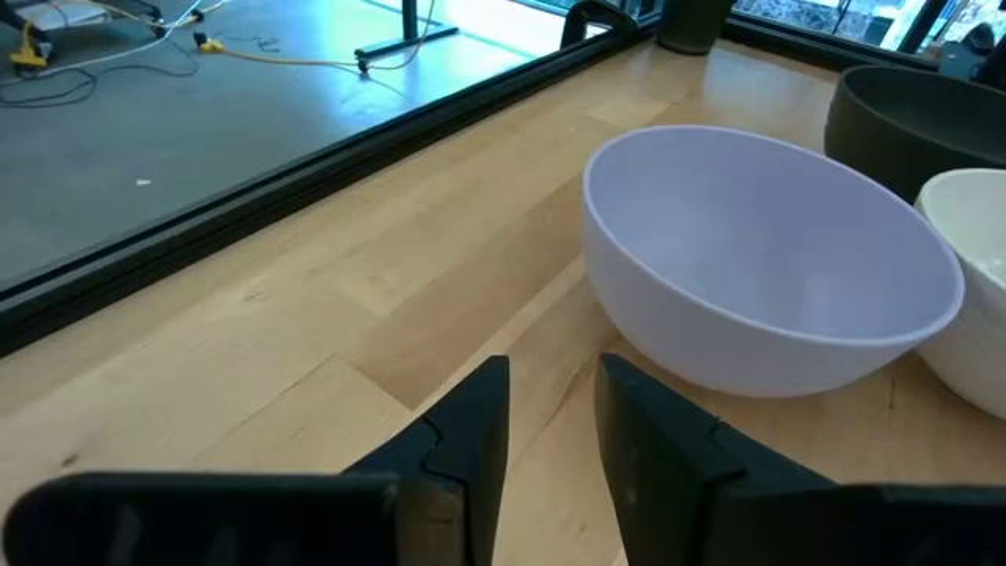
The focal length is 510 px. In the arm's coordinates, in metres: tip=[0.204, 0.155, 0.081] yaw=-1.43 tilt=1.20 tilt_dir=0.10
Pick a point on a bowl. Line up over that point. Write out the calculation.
Bowl: pixel (774, 275)
Spot straight below the gripper: (507, 559)
Gap right in the picture: about 0.141 m
Gap up in the picture: about 0.141 m
Picture right, in the arm's axes = (cos(yaw), sin(yaw)) = (cos(-1.43), sin(-1.43)) = (0.140, -0.990)
Picture up, in the arm's axes = (-sin(yaw), cos(yaw)) = (0.990, 0.140)
Move = gap right * picture right + gap up * picture up = 0.141 * (0.140, -0.990) + 0.141 * (0.990, 0.140) = (0.159, -0.120) m
Target = tip + move = (0.204, 0.155) + (0.159, -0.120) = (0.363, 0.035) m
Length of the move = sqrt(0.159^2 + (-0.120)^2) = 0.199 m
Already lined up (within 0.02 m)? 0.199 >= 0.02, so no
